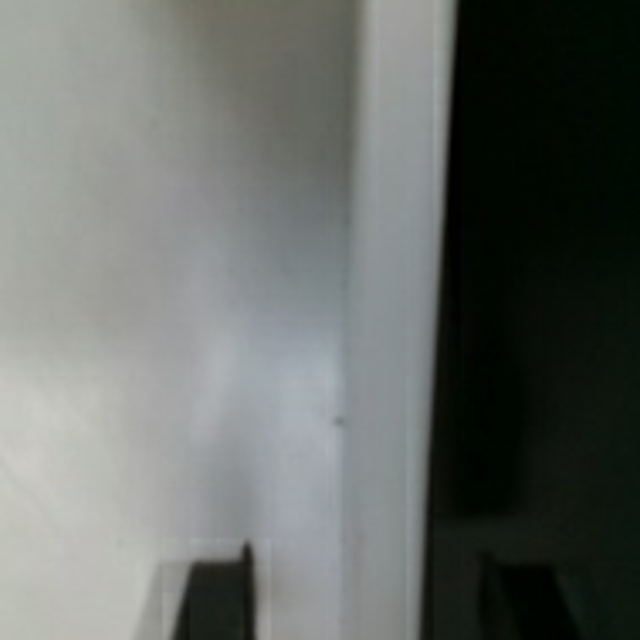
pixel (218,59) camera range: 7 centimetres
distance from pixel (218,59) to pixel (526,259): 4 centimetres
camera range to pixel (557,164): 7 centimetres
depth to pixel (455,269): 7 centimetres
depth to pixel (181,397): 8 centimetres
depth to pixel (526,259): 7 centimetres
